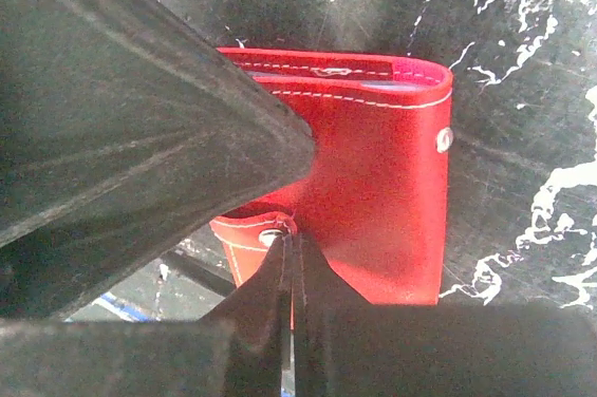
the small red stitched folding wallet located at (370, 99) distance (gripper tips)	60 millimetres.
